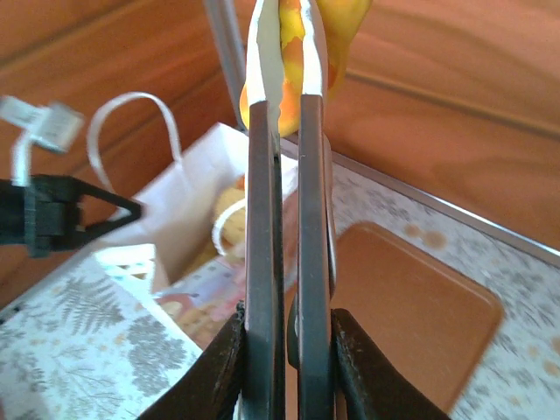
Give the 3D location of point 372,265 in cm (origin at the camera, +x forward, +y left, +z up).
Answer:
(56.6, -15.1, -8.7)

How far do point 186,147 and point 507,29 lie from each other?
0.653 metres

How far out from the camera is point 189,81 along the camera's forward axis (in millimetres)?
743

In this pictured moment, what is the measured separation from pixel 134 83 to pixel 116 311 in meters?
0.423

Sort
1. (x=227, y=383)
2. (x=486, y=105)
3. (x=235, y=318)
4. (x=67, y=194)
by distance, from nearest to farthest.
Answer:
(x=227, y=383), (x=235, y=318), (x=67, y=194), (x=486, y=105)

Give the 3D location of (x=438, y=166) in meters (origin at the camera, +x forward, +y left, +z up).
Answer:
(0.614, -0.285, 0.085)

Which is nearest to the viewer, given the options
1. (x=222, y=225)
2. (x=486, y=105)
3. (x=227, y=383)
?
(x=227, y=383)

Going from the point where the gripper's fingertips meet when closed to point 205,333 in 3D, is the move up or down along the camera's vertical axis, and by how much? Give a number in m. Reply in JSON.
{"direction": "down", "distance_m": 0.104}

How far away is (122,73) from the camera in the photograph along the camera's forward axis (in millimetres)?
623

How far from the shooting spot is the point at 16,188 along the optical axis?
0.277m

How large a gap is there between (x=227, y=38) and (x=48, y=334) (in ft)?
2.207

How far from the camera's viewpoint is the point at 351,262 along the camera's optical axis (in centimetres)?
57.5

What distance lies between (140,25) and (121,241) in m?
0.452

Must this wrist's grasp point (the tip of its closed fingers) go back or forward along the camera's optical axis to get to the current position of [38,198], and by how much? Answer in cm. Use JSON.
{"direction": "forward", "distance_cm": 17.3}

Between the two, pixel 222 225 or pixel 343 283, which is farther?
pixel 343 283

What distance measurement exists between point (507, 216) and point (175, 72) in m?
0.691

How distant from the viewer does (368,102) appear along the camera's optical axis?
0.631 metres

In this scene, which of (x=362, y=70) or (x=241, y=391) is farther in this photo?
(x=362, y=70)

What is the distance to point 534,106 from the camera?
17.82 inches

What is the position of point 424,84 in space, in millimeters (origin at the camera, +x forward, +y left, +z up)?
(536, -227, 204)

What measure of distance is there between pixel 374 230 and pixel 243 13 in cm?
50.5

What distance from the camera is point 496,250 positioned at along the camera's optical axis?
0.556 meters

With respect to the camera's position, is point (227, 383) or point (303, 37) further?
point (303, 37)

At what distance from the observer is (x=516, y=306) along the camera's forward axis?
0.498 metres

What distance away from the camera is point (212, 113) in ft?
2.732

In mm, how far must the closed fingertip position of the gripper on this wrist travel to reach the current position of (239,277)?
259

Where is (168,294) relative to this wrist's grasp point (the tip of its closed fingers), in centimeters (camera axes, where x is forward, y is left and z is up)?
(19.1, 9.7, -3.6)
